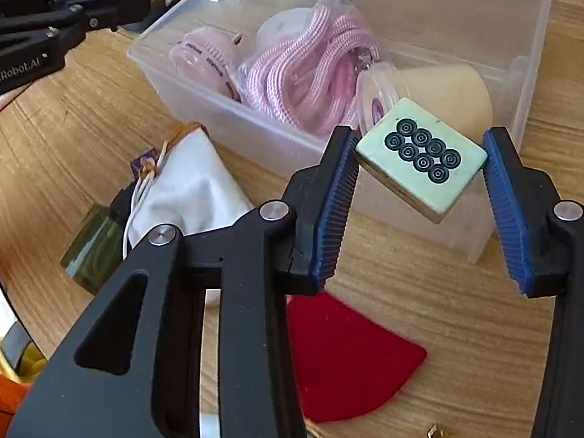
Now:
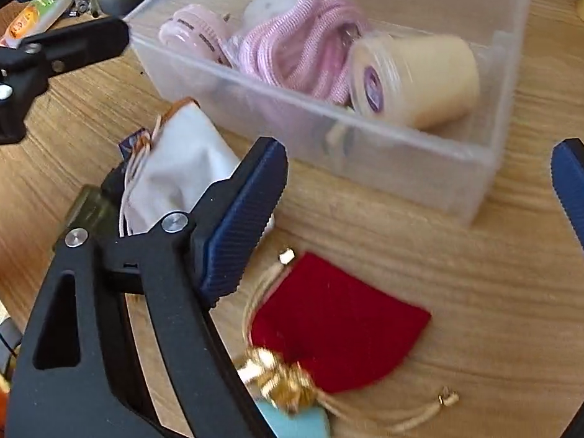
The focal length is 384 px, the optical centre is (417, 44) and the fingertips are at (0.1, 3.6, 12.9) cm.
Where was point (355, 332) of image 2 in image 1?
[348, 365]
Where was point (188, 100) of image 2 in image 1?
[196, 125]
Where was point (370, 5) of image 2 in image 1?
[386, 26]
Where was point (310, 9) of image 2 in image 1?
[321, 33]
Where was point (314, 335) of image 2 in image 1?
[307, 365]
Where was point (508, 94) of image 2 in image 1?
[520, 124]
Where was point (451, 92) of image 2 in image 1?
[460, 124]
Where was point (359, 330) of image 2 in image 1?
[352, 364]
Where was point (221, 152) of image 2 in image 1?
[223, 183]
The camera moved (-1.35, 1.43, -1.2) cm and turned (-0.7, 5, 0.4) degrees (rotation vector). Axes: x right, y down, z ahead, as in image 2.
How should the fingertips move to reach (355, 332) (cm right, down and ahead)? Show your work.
In image 1: (348, 365)
Lens distortion: too large to triangulate
Estimated depth ≈ 14.4 cm
Right of the camera ≈ -3.0 cm
Down from the camera ≈ 13.8 cm
From the fingertips = (right, down, depth) − fingertips = (-3.0, 13.8, 14.4) − (0.1, 3.6, 12.9) = (-3.1, 10.2, 1.5) cm
If I closed now, would that point be between the fingertips? no
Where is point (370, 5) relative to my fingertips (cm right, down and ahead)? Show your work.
In image 1: (386, 26)
Lens distortion: small
With the camera's turn undone = (386, 26) rotated by (0.7, -5, -0.4) degrees = (352, 21)
Disparity in x = 352 − 370 = -18 px
Pixels from centre = 352 − 417 = -65 px
Depth = (focal length × move right − pixels from centre × move ahead) / disparity = (384 × (-1.35) − (-65) × (-1.2)) / (-18) = (-518.4 − 78) / (-18) = -596.4 / (-18) = 33.1 cm
Right of the camera = (x − centre x) × depth / focal length = (370 − 417) × 33.1 / 384 = -4.1 cm
Down from the camera = (y − centre y) × depth / focal length = (5 − 44) × 33.1 / 384 = -3.4 cm
From the fingertips = (right, down, depth) − fingertips = (-4.1, -3.4, 33.1) − (0.1, 3.6, 12.9) = (-4.2, -7.0, 20.2) cm
If I closed now, would that point be between the fingertips? no
